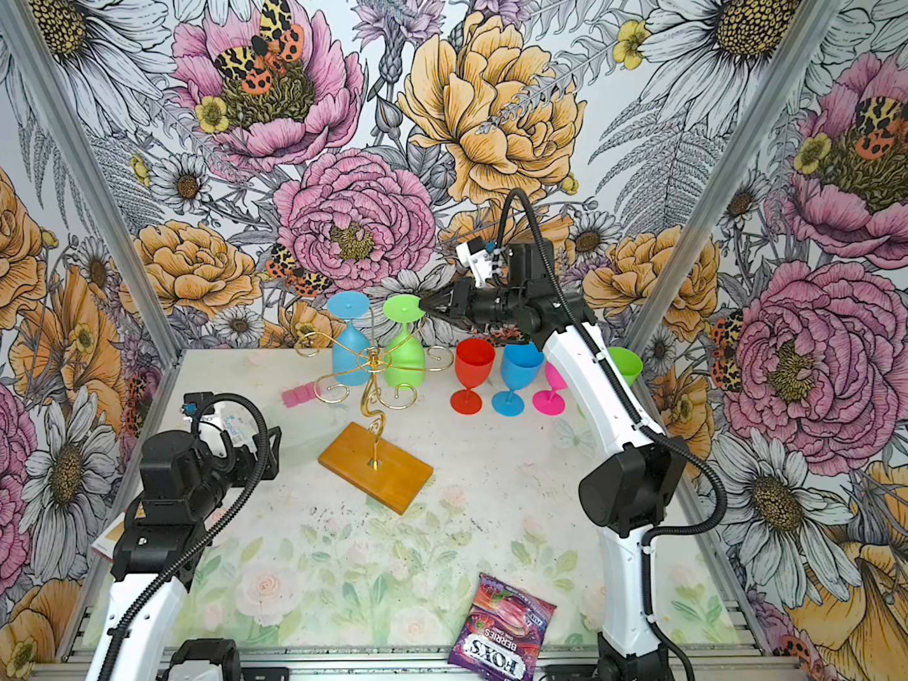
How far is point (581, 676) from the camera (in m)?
0.766
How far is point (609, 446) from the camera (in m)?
0.578
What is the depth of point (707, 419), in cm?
101.0
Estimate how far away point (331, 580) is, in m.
0.874
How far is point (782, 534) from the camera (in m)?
0.822
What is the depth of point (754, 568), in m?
0.886
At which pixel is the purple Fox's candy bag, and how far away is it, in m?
(499, 640), 0.786 m
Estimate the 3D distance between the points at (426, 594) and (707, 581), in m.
0.522
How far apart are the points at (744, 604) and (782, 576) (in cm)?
10.6
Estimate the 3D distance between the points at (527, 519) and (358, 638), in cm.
39.2
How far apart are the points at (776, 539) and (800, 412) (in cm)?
22.7
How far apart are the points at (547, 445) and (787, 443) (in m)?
0.406
